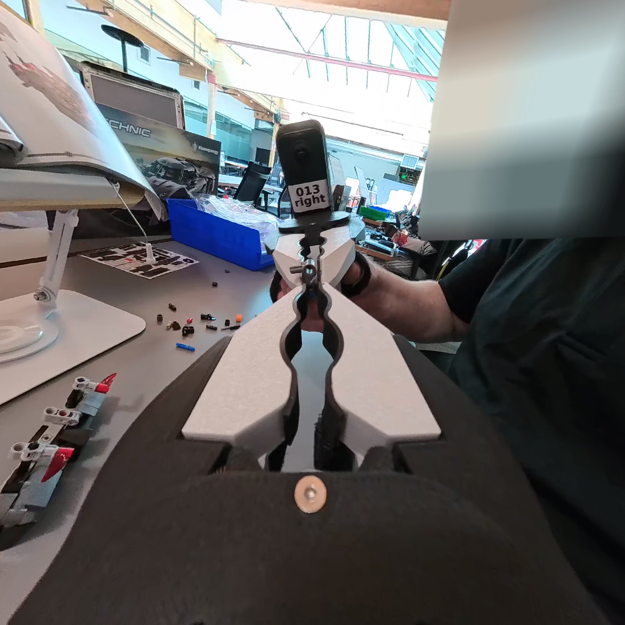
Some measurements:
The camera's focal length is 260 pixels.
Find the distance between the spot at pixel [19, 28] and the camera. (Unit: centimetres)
The depth is 26.9 cm.
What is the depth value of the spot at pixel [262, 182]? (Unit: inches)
It's 102.2 in away.
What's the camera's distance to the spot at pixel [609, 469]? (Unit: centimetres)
It's about 15.7 cm away.
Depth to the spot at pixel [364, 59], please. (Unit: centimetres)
Close to 480.3 cm.
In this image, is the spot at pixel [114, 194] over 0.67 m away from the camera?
no
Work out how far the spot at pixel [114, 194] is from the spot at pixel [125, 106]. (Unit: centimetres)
It's about 75.9 cm.
